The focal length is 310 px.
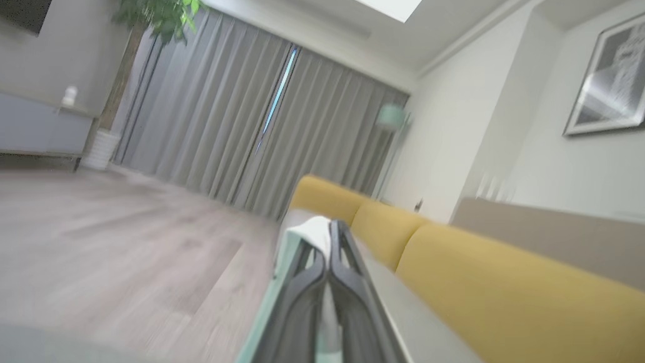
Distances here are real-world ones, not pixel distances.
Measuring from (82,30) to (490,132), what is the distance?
3.144 m

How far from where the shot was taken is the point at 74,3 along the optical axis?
2285mm

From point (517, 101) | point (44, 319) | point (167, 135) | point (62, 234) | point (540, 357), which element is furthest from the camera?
point (167, 135)

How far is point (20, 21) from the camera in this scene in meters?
1.818

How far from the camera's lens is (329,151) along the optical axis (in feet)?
12.315

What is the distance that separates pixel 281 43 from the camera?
3.667m

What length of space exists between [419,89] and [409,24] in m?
0.808

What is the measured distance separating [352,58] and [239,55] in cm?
131.0

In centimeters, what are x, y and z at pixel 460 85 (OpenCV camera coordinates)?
(113.1, -79.1, 254.8)

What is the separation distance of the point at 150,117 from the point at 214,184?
1.031 meters

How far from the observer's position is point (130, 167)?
3.479 meters

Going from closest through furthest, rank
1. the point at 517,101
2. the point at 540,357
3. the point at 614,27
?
the point at 540,357 < the point at 614,27 < the point at 517,101

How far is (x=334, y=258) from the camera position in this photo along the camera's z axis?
0.083 meters

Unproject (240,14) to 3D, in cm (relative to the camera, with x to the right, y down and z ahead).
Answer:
(-92.0, -187.3, 352.4)

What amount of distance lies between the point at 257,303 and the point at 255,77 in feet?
9.523

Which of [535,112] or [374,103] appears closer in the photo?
[535,112]

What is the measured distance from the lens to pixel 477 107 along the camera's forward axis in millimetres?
2127

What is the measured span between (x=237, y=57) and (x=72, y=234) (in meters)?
2.807

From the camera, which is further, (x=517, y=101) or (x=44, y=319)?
(x=517, y=101)

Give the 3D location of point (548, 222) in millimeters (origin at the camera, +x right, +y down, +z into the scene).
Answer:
(920, 164, 1209)

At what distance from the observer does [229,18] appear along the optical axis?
11.787 ft

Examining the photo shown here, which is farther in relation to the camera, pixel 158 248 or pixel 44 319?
pixel 158 248

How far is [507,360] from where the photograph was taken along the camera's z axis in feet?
2.503
